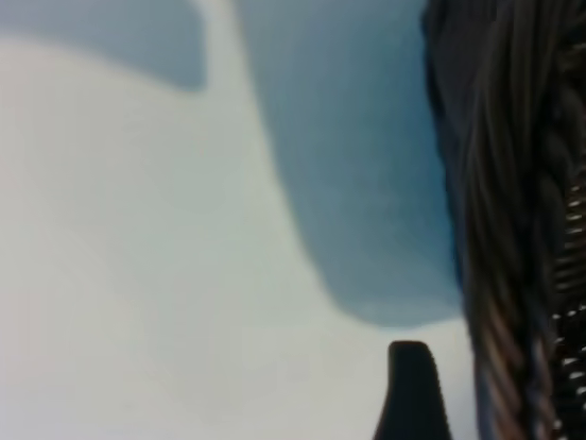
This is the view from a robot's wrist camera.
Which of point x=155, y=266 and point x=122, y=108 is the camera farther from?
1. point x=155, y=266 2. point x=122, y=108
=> 1. point x=155, y=266
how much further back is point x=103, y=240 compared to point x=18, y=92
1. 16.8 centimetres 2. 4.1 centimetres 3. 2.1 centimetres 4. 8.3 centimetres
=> 2. 4.1 centimetres
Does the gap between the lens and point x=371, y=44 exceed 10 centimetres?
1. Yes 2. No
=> 1. Yes
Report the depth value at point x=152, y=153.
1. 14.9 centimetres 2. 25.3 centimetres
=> 2. 25.3 centimetres
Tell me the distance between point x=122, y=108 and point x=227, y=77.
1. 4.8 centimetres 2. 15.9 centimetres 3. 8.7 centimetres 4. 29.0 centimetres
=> 1. 4.8 centimetres
